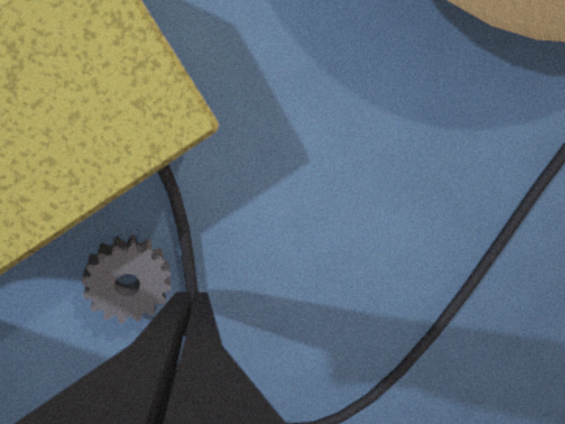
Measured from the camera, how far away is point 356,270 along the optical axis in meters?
0.20

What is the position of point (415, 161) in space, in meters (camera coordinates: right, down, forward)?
(0.052, -0.021, 0.189)

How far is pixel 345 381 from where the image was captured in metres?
0.22

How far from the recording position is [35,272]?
0.16 metres

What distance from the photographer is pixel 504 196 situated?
0.687 ft

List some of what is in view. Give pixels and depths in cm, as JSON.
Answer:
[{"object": "gear", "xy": [120, 292], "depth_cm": 16.1}, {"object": "sponge", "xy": [18, 120], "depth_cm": 10.7}]

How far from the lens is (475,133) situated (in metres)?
0.19

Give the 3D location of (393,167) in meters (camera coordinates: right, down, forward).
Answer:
(0.043, -0.018, 0.187)

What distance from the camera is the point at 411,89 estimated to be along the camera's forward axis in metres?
0.18

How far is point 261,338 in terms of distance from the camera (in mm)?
197

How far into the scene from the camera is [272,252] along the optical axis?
0.18 m
